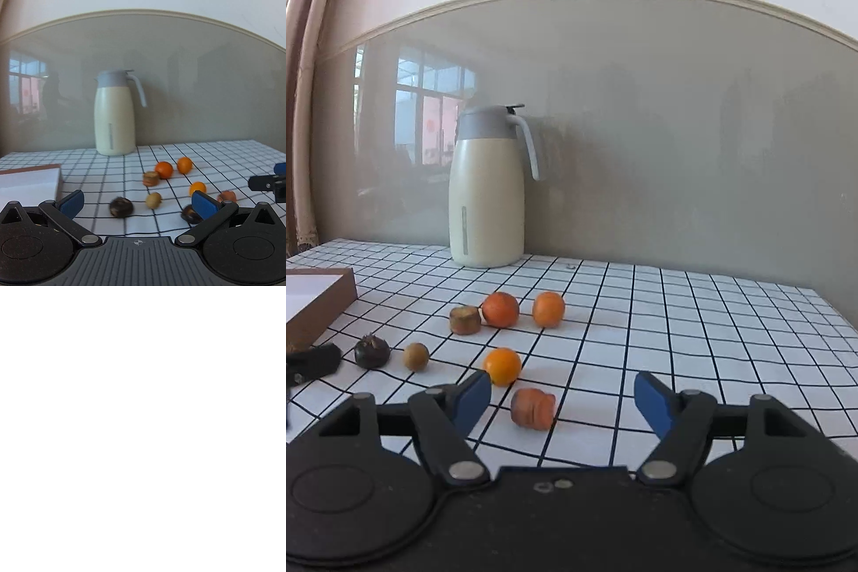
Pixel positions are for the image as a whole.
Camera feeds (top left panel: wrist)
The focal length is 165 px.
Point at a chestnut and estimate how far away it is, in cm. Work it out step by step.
Location: (121, 207)
Edges: (109, 205), (133, 211)
Size in pixels = sqrt((133 - 109)**2 + (211 - 205)**2) = 25 px
Real size ~ 3.8 cm
Depth = focal length * real size / size in pixels = 165 * 3.8 / 25 = 25.1 cm
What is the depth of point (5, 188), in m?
0.29
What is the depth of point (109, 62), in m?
0.55
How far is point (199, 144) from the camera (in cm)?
61.9
